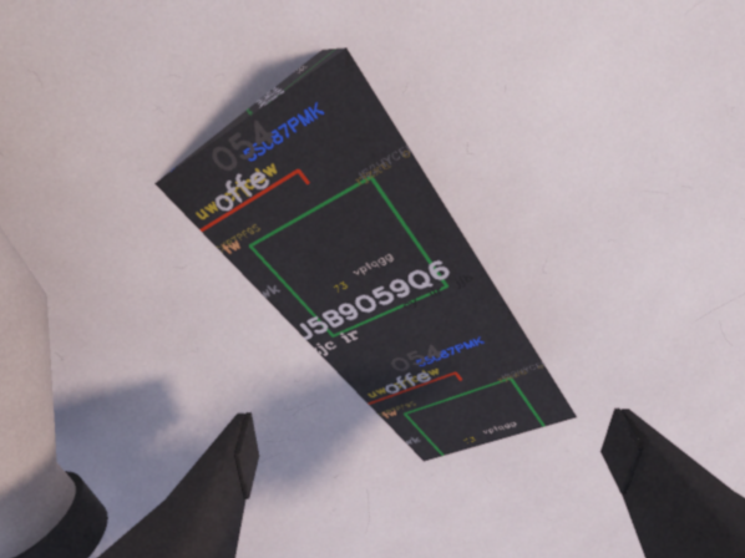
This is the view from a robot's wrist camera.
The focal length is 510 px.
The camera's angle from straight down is 28°.
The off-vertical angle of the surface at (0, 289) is 13°.
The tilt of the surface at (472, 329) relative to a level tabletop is 26°.
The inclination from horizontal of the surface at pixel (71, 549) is 46°.
